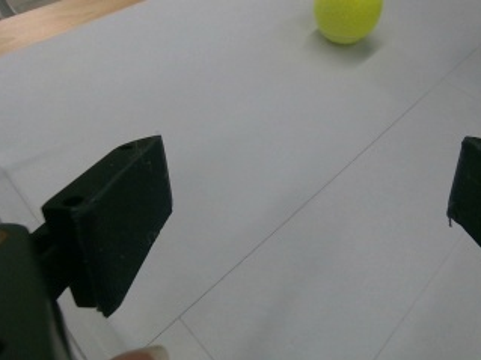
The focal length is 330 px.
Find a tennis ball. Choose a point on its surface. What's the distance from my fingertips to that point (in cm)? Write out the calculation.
Where the fingertips would meet: at (304, 166), depth ≈ 10.8 cm
Tennis ball: at (346, 17), depth ≈ 29.6 cm
Forward = object depth - fingertip depth = 29.6 - 10.8 = 18.8 cm
Right of the fingertips ≈ 4.6 cm
Down from the fingertips ≈ -14.4 cm
Straight-line distance = √(forward² + right² + down²) = √(18.8² + 4.6² + (-14.4)²) = 24.1 cm
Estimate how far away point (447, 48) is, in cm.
34.8
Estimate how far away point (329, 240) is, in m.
0.215
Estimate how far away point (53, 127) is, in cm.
25.1
